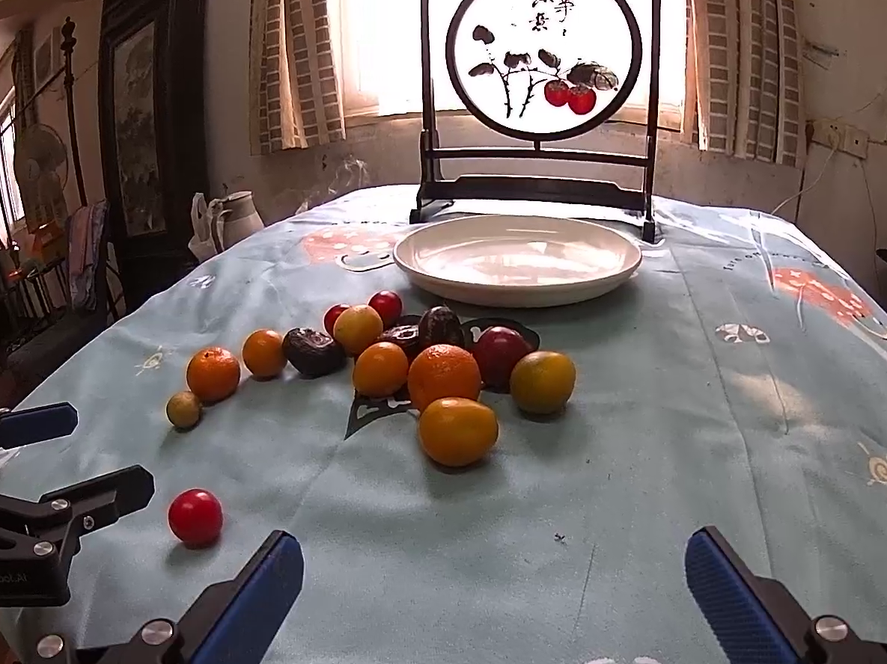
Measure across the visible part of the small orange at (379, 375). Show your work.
True size ~ 3.8 cm
Opposite edges: (377, 398), (384, 342)
Apparent size = sqrt((384 - 377)**2 + (398 - 342)**2) = 56 px
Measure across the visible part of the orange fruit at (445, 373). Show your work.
True size ~ 4.4 cm
Opposite edges: (407, 382), (478, 367)
Apparent size = sqrt((478 - 407)**2 + (382 - 367)**2) = 73 px
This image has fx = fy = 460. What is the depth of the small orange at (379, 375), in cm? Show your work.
Distance = focal length * true size / apparent size = 460 * 3.8 / 56 = 31.2 cm
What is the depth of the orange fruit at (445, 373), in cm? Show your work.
Distance = focal length * true size / apparent size = 460 * 4.4 / 73 = 27.7 cm
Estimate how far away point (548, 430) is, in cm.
27.3
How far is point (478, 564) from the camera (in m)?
0.196
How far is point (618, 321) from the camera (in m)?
0.380
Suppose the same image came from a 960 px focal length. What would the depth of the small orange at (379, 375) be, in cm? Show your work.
Distance = focal length * true size / apparent size = 960 * 3.8 / 56 = 65.1 cm
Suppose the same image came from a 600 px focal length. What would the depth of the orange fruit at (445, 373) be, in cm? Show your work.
Distance = focal length * true size / apparent size = 600 * 4.4 / 73 = 36.2 cm
